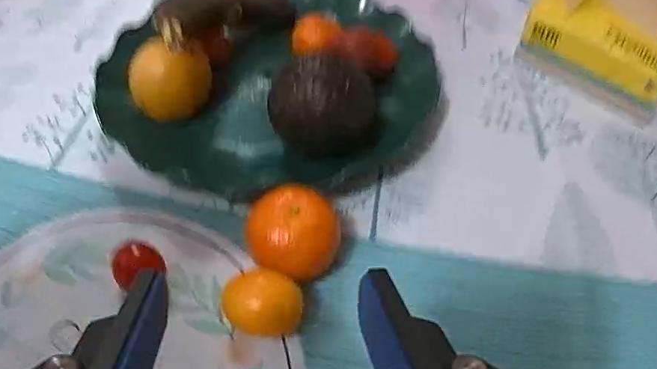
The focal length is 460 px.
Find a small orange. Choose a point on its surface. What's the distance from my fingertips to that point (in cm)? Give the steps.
Where the fingertips would meet: pixel (266, 285), depth ~ 12.9 cm
Small orange: pixel (261, 302), depth ~ 18.9 cm
Forward = object depth - fingertip depth = 18.9 - 12.9 = 6.0 cm
Right of the fingertips ~ -0.2 cm
Down from the fingertips ~ 2.4 cm
Total distance = sqrt(forward**2 + right**2 + down**2) = sqrt(6.0**2 + (-0.2)**2 + 2.4**2) = 6.5 cm
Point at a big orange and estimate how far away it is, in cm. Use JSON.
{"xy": [293, 233], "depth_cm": 20.5}
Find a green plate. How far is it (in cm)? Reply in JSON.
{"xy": [411, 94], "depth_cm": 28.9}
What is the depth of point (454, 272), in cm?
21.9
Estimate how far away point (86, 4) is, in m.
0.44
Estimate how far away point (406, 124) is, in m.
0.27
